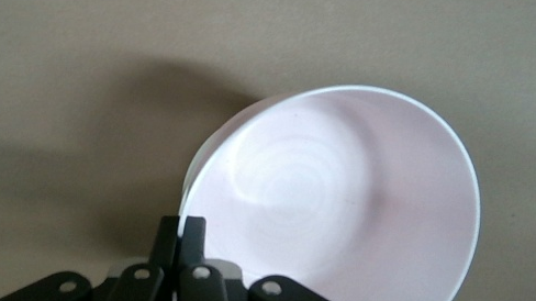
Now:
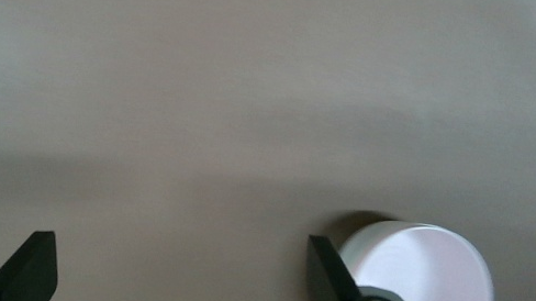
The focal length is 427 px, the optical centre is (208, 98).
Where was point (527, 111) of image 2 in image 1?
out of view
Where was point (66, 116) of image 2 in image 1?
out of view
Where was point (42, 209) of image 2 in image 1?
out of view
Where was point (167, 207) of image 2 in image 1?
out of view
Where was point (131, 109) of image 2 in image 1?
out of view
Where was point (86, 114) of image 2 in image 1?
out of view
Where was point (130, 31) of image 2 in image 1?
out of view
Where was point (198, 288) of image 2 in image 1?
out of view
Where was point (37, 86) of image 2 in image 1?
out of view
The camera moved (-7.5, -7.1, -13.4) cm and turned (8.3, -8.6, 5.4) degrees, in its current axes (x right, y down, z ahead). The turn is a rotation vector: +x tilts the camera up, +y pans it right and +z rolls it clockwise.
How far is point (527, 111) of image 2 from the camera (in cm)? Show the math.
In image 1: out of view, so can't triangulate
Estimated depth ≈ 38.0 cm
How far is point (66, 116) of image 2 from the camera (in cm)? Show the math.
In image 1: out of view, so can't triangulate
Estimated depth ≈ 33.7 cm
